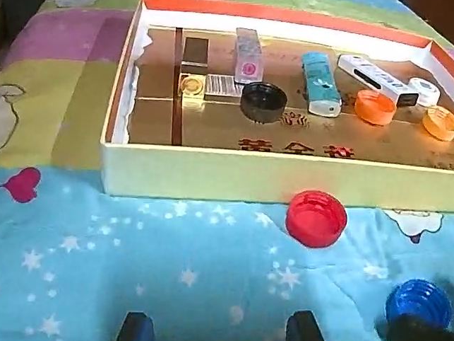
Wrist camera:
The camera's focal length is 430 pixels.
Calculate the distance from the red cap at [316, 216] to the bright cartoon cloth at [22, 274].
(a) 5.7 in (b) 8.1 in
a
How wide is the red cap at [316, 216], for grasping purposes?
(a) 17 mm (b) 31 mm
b
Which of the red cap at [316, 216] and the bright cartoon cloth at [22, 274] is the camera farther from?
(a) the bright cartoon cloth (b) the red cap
b
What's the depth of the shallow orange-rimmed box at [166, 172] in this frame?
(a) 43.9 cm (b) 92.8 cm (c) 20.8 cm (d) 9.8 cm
c
